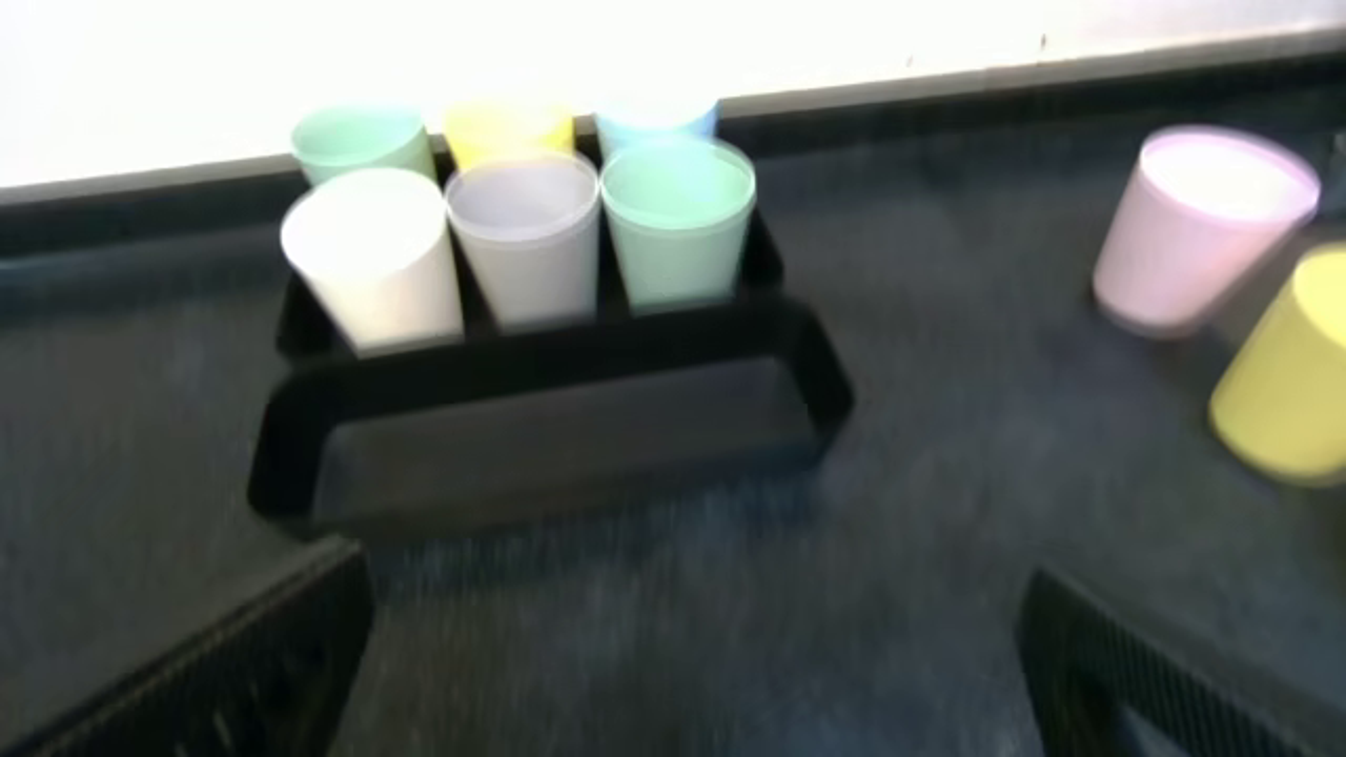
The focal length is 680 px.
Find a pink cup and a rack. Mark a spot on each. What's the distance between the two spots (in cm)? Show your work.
Pink cup: pixel (1199, 228), depth ≈ 32.3 cm
Rack: pixel (547, 442), depth ≈ 33.8 cm
Offset across the image ≈ 33.0 cm
Depth offset = 33.8 - 32.3 = 1.5 cm
Total distance = √(offset across the image² + depth offset²) = √(33.0² + 1.5²) = 33.0 cm
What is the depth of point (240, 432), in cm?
34.5
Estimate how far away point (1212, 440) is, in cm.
33.6
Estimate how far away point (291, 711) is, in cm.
8.3
